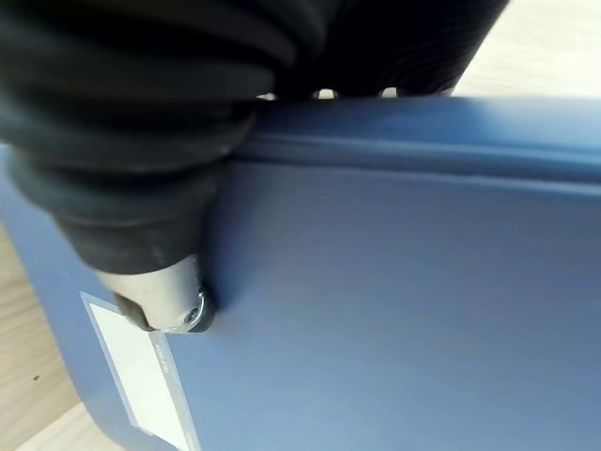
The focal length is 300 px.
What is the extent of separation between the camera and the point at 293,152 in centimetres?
6.9

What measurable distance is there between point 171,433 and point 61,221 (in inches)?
5.46

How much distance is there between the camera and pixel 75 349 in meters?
0.183

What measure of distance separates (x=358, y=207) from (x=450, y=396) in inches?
2.14

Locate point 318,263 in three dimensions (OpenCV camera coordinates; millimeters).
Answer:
(9, 6, 81)

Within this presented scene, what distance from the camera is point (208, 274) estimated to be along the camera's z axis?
0.333ft

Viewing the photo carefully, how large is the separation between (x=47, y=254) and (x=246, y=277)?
0.119m

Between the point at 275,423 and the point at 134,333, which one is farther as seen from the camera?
the point at 134,333

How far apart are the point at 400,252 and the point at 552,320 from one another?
3.3cm

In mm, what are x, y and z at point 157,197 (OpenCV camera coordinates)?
(-29, -10, 68)

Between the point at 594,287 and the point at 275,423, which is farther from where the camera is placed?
the point at 275,423

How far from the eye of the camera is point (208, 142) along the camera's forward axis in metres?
0.062

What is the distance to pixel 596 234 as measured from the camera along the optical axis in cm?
5.0

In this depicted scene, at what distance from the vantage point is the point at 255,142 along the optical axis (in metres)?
0.071

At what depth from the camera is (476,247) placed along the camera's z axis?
0.206 ft

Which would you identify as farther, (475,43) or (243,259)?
(243,259)

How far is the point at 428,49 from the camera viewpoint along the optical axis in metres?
0.066

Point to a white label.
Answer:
[142, 363]
